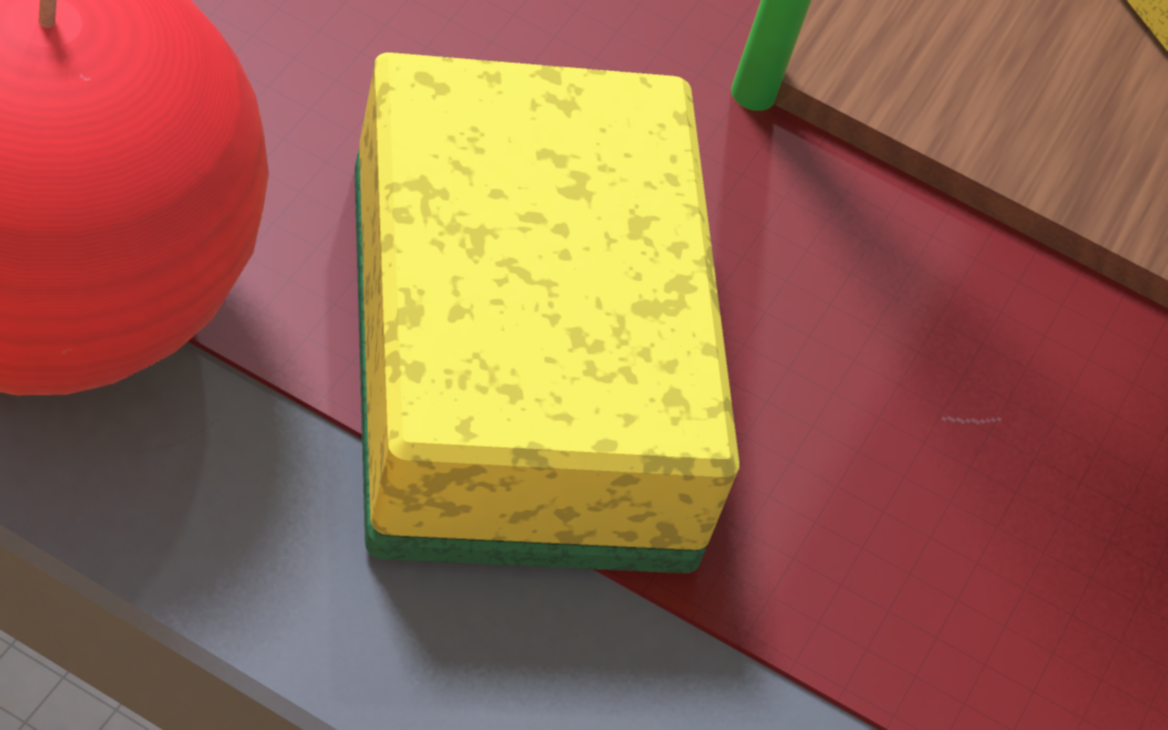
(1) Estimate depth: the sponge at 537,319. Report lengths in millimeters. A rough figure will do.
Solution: 438
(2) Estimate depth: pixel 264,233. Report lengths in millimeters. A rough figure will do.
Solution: 478
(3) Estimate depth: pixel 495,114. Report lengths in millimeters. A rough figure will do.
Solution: 464
